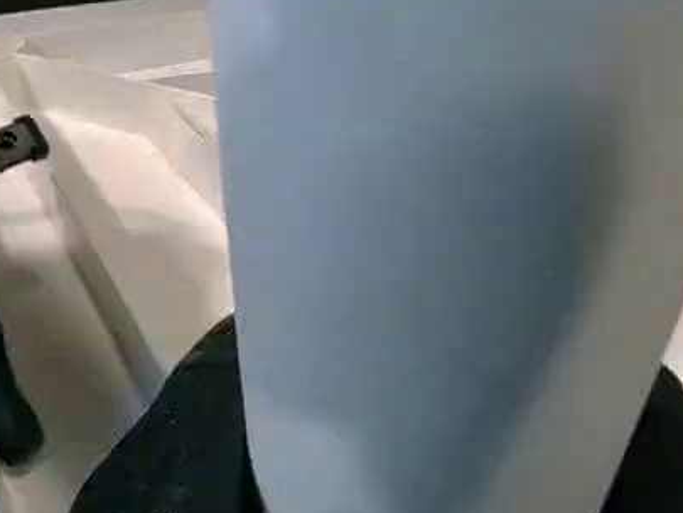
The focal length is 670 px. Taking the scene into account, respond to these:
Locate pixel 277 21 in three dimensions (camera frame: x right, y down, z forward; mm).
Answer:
(-4, -16, 47)

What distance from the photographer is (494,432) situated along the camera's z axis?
0.058 metres

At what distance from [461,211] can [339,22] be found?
0.015m

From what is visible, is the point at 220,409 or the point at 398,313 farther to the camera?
the point at 220,409

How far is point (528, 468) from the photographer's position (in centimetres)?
6.1

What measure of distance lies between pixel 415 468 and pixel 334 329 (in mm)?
16

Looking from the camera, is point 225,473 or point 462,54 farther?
point 225,473

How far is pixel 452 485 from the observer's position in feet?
0.200

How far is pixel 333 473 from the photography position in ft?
0.207

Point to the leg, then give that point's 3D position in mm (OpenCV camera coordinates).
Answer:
(489,213), at (11, -3, 48)

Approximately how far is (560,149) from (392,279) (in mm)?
15

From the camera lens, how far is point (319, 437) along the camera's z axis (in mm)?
62

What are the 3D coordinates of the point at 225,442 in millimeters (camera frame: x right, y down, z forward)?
(-13, 20, 73)

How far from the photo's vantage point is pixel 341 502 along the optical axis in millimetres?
64

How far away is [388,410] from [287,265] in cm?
1.5

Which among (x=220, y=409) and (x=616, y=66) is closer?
(x=616, y=66)

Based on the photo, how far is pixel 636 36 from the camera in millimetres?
42

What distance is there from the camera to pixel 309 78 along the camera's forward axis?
4.7 cm
